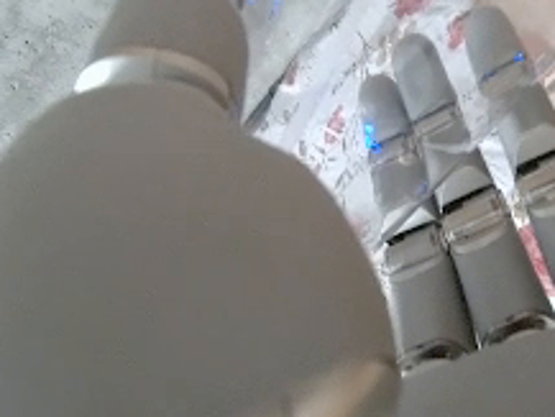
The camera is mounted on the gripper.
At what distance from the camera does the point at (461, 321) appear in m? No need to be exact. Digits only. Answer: 0.11
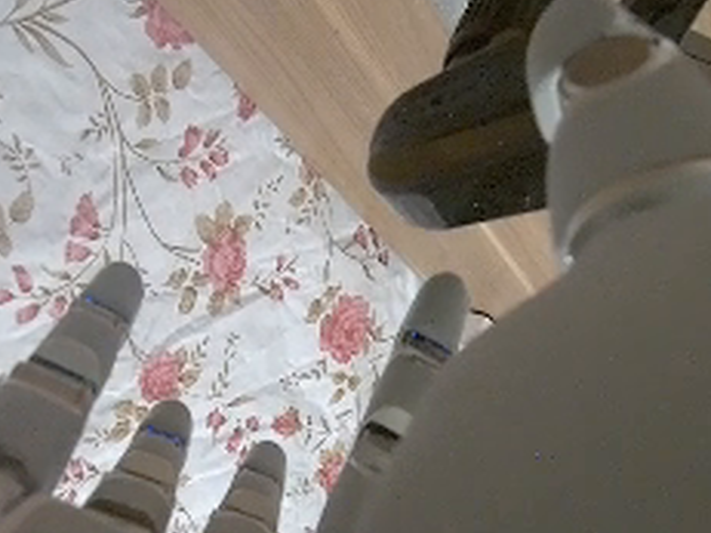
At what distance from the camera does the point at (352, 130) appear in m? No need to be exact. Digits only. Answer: 0.64
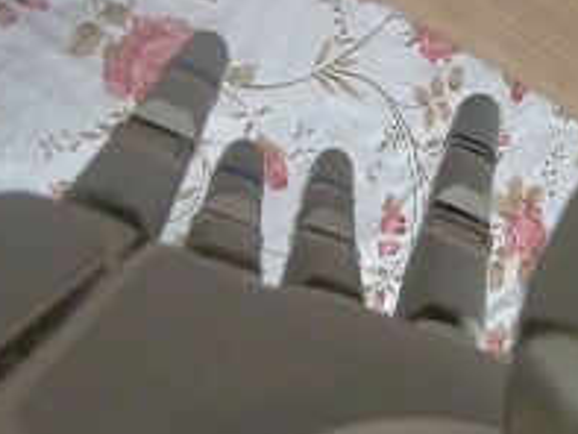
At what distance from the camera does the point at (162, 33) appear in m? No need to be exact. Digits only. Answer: 0.56
